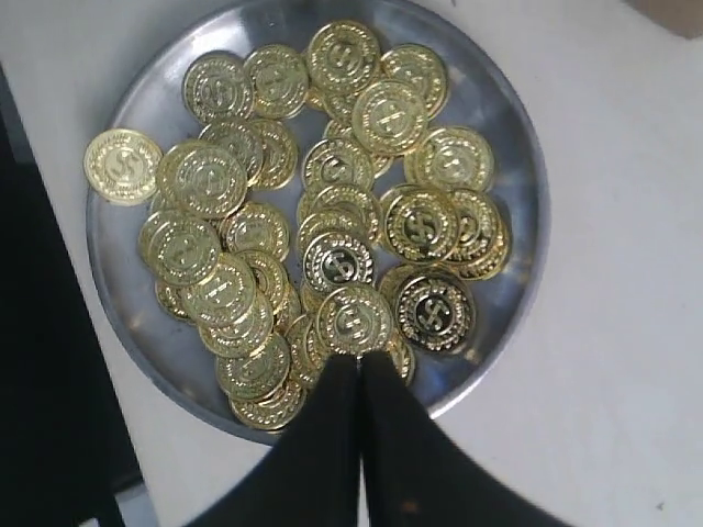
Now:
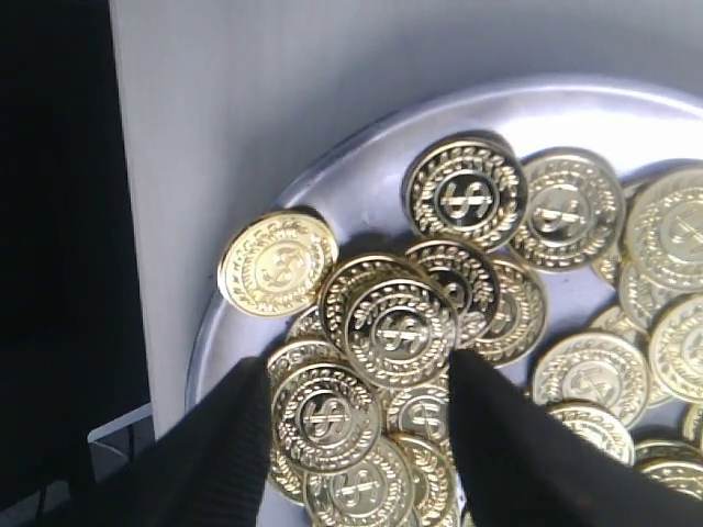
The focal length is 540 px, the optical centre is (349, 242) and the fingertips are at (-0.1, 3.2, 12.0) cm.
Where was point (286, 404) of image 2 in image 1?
[157, 253]
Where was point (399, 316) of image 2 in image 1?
[204, 171]
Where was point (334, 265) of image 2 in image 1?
[161, 158]
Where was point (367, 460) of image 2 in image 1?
[218, 269]
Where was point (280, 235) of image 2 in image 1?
[114, 145]
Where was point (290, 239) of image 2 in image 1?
[122, 147]
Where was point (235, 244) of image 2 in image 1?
[86, 155]
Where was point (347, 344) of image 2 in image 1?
[182, 200]
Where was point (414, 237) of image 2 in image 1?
[202, 126]
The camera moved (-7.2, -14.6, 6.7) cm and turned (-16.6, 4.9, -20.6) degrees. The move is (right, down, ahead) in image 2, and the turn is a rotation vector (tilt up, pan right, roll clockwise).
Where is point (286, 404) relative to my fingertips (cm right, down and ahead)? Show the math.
Match in image 1: (157, 253)
Lens distortion: small
Corrected for the turn = (157, 253) rotated by (16.6, -4.9, 20.6) degrees = (130, 8)
Shift in y = 8 − 404 = -396 px
Pixels from centre = 8 − 242 = -234 px
Depth = (focal length × move down − pixels from centre × move ahead) / shift = (540 × (-14.6) − (-234) × 6.7) / (-396) = (-7884 − (-1567.8)) / (-396) = -6316.2 / (-396) = 15.9 cm
Right of the camera = (x − centre x) × depth / focal length = (286 − 349) × 15.9 / 540 = -1.9 cm
Down from the camera = (y − centre y) × depth / focal length = (404 − 242) × 15.9 / 540 = 4.8 cm
From the fingertips = (right, down, depth) − fingertips = (-1.9, 4.8, 15.9) − (-0.1, 3.2, 12.0) = (-1.8, 1.6, 3.9) cm
Would closing now pinch that exact spot? no
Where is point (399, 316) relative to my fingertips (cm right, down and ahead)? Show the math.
Match in image 1: (204, 171)
Lens distortion: small
Corrected for the turn = (204, 171) rotated by (16.6, -4.9, 20.6) degrees = (206, -64)
Shift in y = -64 − 316 = -380 px
Pixels from centre = -64 − 242 = -306 px
Depth = (focal length × move down − pixels from centre × move ahead) / shift = (540 × (-14.6) − (-306) × 6.7) / (-380) = (-7884 − (-2050.2)) / (-380) = -5833.8 / (-380) = 15.4 cm
Right of the camera = (x − centre x) × depth / focal length = (399 − 349) × 15.4 / 540 = 1.4 cm
Down from the camera = (y − centre y) × depth / focal length = (316 − 242) × 15.4 / 540 = 2.1 cm
From the fingertips = (right, down, depth) − fingertips = (1.4, 2.1, 15.4) − (-0.1, 3.2, 12.0) = (1.5, -1.1, 3.4) cm
Would closing now pinch that exact spot? no
